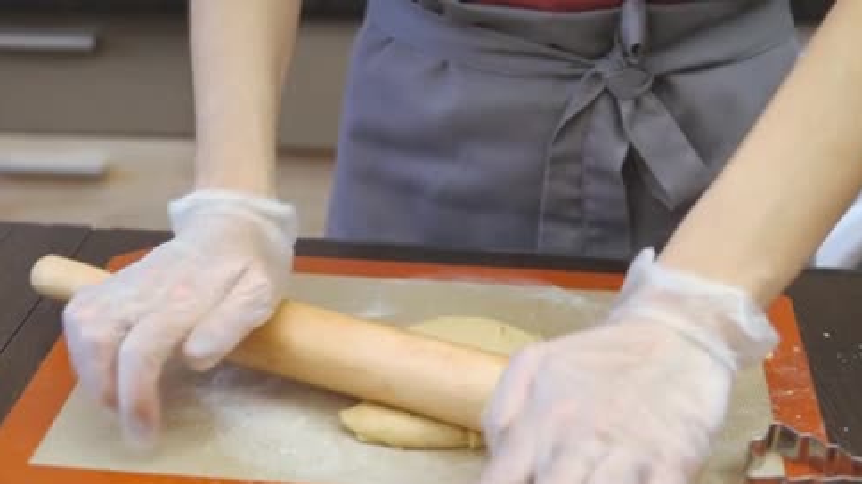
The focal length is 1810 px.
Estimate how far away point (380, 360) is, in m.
0.893
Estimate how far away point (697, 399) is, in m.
0.809
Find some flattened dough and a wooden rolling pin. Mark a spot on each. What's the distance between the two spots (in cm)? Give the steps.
Flattened dough: pixel (422, 426), depth ≈ 88.4 cm
Wooden rolling pin: pixel (341, 353), depth ≈ 90.0 cm
Offset in the image plane ≈ 5.3 cm
Depth offset = 90.0 − 88.4 = 1.6 cm
Distance = √(offset in the image plane² + depth offset²) = √(5.3² + 1.6²) = 5.5 cm
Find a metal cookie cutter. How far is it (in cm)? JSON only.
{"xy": [820, 474], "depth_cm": 85.8}
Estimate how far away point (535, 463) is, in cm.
78.3
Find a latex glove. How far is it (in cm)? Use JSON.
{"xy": [180, 301], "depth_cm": 88.9}
